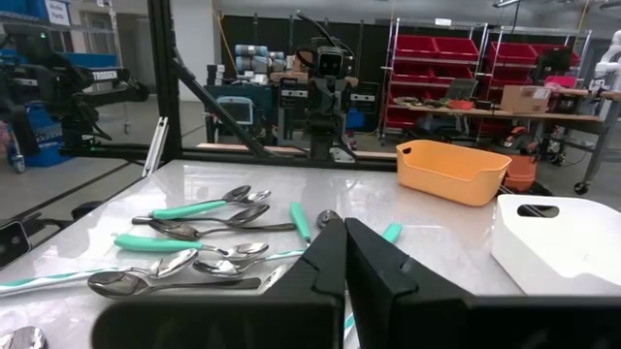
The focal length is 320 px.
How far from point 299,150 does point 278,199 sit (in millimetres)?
291

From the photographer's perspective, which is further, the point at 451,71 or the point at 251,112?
the point at 451,71

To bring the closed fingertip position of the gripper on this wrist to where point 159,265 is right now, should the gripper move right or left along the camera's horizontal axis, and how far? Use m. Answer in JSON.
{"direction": "left", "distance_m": 0.181}

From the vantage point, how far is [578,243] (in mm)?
410

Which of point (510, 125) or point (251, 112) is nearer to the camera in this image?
point (251, 112)

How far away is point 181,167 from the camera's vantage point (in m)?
0.702

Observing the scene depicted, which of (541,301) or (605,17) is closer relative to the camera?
(541,301)

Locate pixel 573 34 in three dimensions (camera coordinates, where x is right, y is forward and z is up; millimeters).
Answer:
(3533, 4201, 1909)

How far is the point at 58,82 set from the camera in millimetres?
671

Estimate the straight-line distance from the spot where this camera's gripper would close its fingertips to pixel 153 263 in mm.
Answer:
336

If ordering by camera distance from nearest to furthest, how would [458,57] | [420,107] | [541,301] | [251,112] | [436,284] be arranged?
[541,301]
[436,284]
[251,112]
[420,107]
[458,57]

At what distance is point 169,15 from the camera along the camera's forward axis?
664mm

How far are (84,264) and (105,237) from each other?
0.063 meters

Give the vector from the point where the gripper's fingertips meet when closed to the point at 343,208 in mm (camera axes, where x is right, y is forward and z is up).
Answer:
(42, 433, -39)

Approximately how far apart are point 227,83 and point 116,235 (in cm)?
262.0

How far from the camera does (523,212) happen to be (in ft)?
1.407

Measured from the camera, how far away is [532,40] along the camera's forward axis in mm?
4260

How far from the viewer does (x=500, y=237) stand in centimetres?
39.9

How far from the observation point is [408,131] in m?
3.441

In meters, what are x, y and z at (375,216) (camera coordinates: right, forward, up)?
(0.104, 0.520, -0.068)

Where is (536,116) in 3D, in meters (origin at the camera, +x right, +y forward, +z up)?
(2.037, 2.831, 0.535)

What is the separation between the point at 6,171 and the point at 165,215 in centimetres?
380.6

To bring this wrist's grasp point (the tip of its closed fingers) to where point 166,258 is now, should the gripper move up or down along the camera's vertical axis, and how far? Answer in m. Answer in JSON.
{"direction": "down", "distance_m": 0.076}

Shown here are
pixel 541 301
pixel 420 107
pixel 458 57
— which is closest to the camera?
pixel 541 301

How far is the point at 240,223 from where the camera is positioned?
1.496 feet

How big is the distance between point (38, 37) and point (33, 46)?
0.020 m

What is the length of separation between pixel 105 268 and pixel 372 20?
4.481m
